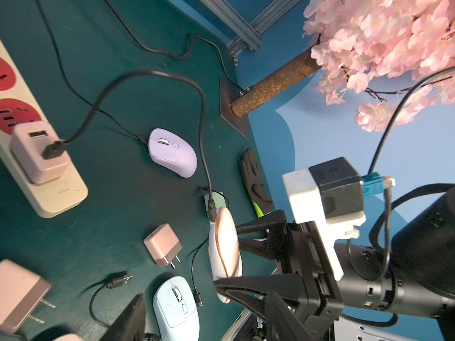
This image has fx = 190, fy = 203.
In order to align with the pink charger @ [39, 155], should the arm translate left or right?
Left, as far as I can tell.
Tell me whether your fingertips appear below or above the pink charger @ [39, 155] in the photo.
In the photo, the fingertips are below the pink charger @ [39, 155].
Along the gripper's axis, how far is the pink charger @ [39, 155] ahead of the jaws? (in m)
0.087m more.
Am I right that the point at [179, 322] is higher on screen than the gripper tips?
No.
